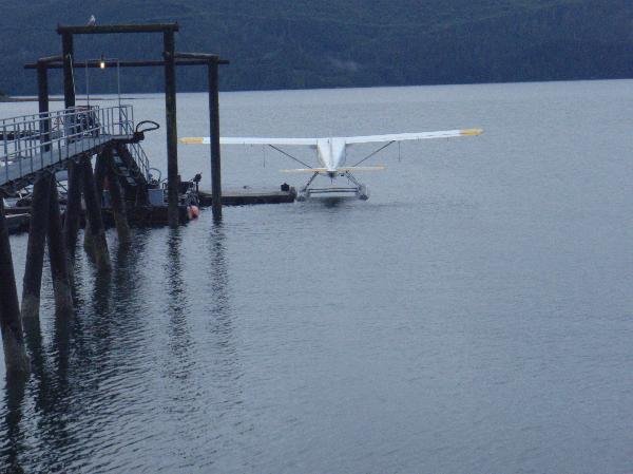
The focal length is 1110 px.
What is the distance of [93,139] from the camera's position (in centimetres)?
4128

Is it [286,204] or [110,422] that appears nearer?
[110,422]

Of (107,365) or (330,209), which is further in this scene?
(330,209)

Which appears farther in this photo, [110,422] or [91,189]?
[91,189]

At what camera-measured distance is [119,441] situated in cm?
2334

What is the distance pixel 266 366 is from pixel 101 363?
432cm

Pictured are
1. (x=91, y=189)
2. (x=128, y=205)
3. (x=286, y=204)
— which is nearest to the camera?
(x=91, y=189)

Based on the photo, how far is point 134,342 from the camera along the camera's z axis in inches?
1225

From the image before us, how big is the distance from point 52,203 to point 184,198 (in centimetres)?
1937

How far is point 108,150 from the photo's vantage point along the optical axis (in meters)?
45.1

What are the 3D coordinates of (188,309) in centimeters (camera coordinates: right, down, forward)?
(-406, 230, 3522)

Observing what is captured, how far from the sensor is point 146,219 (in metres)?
50.6

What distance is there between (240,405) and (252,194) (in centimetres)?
3405

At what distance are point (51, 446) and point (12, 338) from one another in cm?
428

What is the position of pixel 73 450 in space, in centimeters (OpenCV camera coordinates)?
(-502, 440, 2295)

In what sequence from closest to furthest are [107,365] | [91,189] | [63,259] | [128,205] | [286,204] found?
1. [107,365]
2. [63,259]
3. [91,189]
4. [128,205]
5. [286,204]

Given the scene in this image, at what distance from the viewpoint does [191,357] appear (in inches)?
1166

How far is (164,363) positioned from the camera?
95.2 feet

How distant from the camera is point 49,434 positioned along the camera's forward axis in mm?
23922

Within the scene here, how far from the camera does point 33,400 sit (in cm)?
2602

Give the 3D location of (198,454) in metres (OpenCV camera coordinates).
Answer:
(-2.41, 4.45, 22.78)

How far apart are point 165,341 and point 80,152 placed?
8081 mm

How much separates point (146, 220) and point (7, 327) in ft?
80.2
